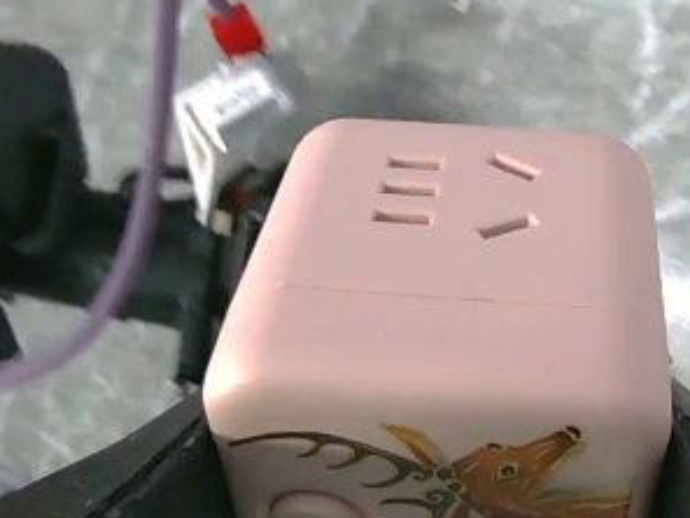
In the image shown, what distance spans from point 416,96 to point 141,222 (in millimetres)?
139

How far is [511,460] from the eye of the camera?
4.18 inches

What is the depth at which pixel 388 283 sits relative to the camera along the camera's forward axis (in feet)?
0.376

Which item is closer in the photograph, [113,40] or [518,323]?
[518,323]

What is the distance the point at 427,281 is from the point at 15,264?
1.100 feet

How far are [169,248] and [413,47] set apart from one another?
14.6 centimetres

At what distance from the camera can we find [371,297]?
11.3 cm

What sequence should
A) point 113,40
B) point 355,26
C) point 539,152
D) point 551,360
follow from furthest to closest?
point 113,40
point 355,26
point 539,152
point 551,360

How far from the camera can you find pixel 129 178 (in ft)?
1.483

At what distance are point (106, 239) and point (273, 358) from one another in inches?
12.74

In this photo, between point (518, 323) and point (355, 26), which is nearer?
point (518, 323)

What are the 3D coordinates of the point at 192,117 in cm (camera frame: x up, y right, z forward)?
(5.7, -6.1, 38.7)

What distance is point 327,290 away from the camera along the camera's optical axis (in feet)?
0.377

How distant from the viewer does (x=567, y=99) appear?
0.390 m

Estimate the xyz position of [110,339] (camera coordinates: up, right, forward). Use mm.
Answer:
(-54, -154, 641)

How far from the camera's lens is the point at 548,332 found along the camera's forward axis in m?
0.106

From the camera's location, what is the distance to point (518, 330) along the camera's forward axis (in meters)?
0.107

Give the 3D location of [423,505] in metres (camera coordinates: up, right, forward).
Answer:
(-0.031, 0.010, 0.114)

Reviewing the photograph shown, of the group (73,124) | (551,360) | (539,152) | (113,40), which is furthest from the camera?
(113,40)

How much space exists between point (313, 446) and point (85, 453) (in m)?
0.620

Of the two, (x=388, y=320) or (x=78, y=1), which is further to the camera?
(x=78, y=1)

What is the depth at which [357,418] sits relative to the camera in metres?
0.107
